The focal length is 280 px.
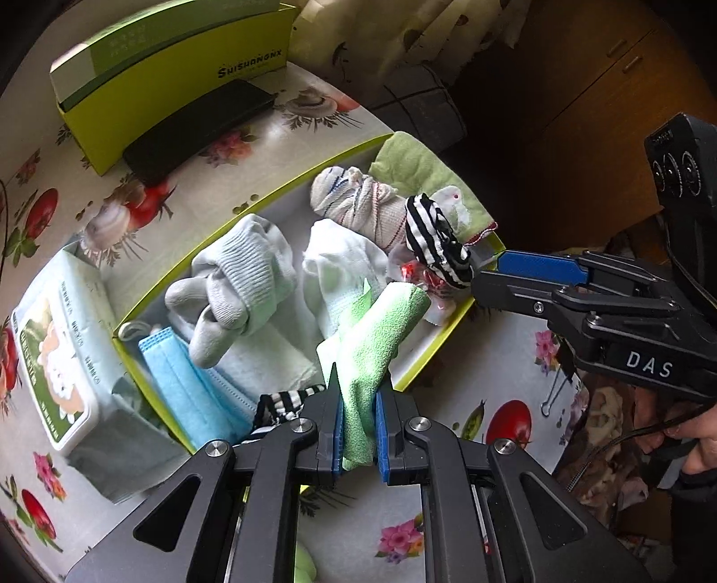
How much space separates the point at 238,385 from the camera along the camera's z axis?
154 millimetres

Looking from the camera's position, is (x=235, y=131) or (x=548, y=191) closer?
(x=235, y=131)

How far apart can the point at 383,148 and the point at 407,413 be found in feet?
0.643

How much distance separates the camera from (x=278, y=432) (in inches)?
2.96

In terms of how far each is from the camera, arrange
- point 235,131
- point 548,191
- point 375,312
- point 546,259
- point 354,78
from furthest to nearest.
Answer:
point 548,191 → point 354,78 → point 235,131 → point 546,259 → point 375,312

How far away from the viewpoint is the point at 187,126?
0.196m

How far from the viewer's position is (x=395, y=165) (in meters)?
0.200

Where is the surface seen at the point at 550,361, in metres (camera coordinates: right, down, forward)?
(0.223, 0.069, 0.254)

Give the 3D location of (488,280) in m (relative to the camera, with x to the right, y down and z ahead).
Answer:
(0.066, -0.010, 0.127)

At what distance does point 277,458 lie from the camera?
0.064 metres

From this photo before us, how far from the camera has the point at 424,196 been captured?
0.586 ft

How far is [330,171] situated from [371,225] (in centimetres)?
5.1

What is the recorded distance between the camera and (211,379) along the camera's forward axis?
0.147 metres

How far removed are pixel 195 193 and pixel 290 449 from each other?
8.63 inches

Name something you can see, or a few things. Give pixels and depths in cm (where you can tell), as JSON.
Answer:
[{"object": "folded green cloth", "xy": [381, 332], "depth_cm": 10.4}, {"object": "green box", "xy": [179, 58]}, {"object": "wipes pack", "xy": [58, 359]}, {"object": "grey glove", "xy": [242, 287], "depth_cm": 12.7}]

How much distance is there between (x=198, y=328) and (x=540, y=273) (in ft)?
0.639

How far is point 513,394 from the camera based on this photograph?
0.230 metres

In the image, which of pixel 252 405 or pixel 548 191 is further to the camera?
pixel 548 191
